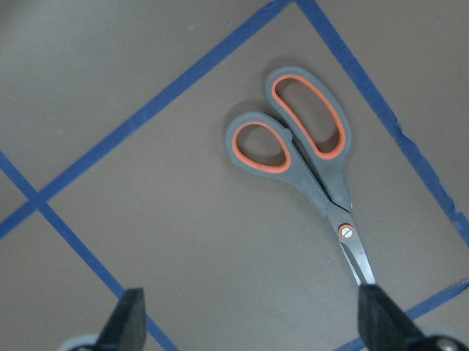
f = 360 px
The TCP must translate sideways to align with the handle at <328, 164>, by 2 inches right.
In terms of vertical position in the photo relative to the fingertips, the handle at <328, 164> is further up.
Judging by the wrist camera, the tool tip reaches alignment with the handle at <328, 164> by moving up.
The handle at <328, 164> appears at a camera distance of 9 inches.
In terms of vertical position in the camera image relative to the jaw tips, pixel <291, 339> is further down.
